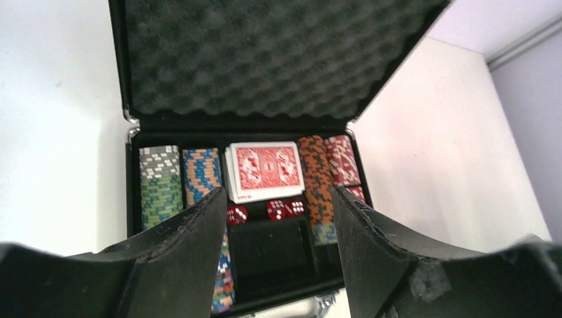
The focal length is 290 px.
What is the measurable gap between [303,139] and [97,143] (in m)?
0.241

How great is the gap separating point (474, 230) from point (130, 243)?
58.6 centimetres

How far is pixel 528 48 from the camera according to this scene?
67.9cm

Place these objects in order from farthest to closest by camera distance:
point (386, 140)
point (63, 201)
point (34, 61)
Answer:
1. point (386, 140)
2. point (34, 61)
3. point (63, 201)

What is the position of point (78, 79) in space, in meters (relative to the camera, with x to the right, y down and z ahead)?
(-0.236, -0.093, 0.326)

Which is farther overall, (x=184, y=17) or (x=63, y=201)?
(x=63, y=201)

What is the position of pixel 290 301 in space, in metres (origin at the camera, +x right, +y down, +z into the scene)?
(0.008, 0.150, 0.299)

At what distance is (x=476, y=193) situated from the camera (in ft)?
1.780

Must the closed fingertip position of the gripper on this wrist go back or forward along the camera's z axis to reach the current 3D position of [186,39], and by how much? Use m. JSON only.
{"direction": "forward", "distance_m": 0.098}

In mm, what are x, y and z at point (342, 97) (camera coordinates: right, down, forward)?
(80, -82, 376)

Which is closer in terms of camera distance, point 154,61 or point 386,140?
point 154,61

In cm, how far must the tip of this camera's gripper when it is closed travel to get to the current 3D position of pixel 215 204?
3.8

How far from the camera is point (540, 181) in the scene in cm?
64.8

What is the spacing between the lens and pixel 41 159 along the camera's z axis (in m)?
0.287

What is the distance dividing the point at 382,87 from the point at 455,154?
0.296 metres

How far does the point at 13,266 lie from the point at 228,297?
0.268 meters

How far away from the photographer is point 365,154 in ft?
1.519

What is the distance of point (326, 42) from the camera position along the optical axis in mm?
291

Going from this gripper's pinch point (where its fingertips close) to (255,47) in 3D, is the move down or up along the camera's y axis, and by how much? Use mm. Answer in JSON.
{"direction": "up", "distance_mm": 126}

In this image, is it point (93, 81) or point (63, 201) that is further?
point (93, 81)

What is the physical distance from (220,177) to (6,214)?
7.79 inches

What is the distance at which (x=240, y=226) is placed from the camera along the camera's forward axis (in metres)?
0.321

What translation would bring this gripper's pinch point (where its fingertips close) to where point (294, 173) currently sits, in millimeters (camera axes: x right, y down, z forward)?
(17, 0, 214)

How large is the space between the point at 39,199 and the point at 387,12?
0.388m

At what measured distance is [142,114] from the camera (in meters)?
0.300

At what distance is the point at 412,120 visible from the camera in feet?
1.764

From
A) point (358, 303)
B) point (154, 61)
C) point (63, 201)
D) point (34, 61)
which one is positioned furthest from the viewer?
point (34, 61)
